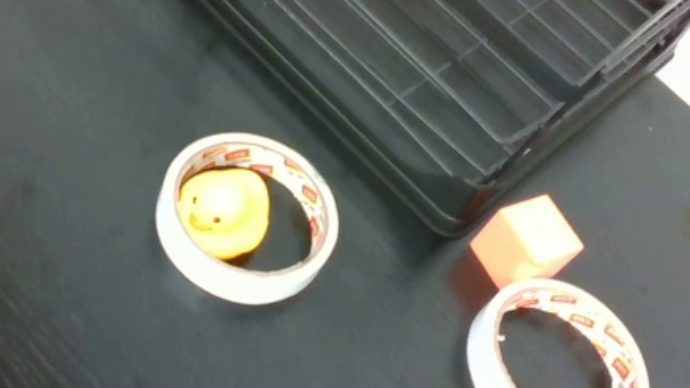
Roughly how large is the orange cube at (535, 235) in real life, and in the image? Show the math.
True size ≈ 5.0 cm
Edges: (487, 270), (563, 216)
Size in the image = sqrt((563 - 487)^2 + (270 - 216)^2) = 93 px
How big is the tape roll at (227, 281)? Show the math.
True size ≈ 9.0 cm
Edges: (166, 174), (324, 262)
Size in the image = sqrt((324 - 166)^2 + (262 - 174)^2) = 181 px
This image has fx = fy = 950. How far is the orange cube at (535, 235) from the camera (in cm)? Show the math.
Depth = focal length * true size / size in the image = 950 * 5.0 / 93 = 51.1 cm
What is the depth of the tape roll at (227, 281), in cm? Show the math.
Depth = focal length * true size / size in the image = 950 * 9.0 / 181 = 47.2 cm
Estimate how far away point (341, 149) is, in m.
0.547
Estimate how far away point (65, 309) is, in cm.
44.1
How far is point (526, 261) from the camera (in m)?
0.509
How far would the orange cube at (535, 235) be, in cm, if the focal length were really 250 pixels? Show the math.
Depth = focal length * true size / size in the image = 250 * 5.0 / 93 = 13.4 cm
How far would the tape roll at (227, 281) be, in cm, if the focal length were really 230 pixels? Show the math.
Depth = focal length * true size / size in the image = 230 * 9.0 / 181 = 11.4 cm
